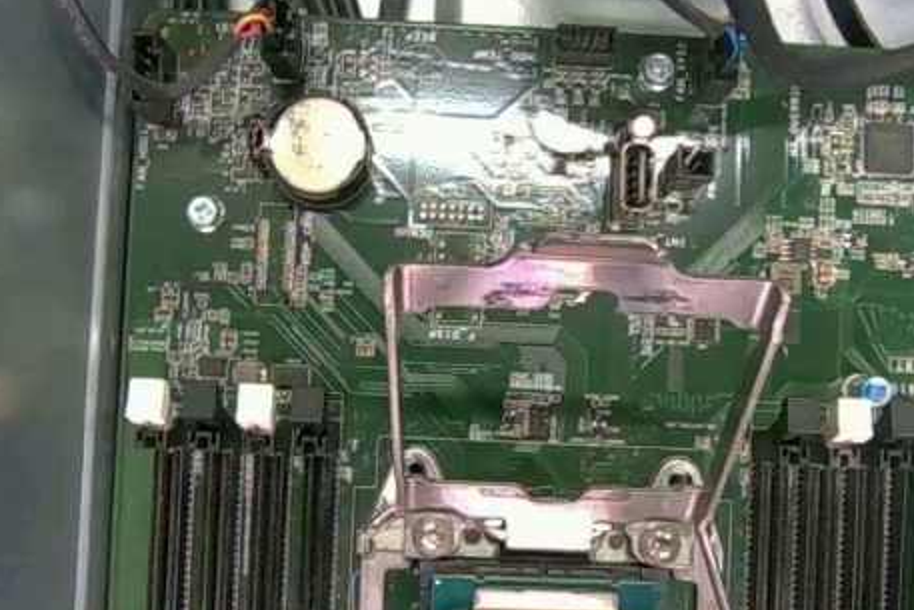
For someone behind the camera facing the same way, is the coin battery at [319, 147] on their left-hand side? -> yes
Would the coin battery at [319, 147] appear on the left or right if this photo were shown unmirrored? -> left
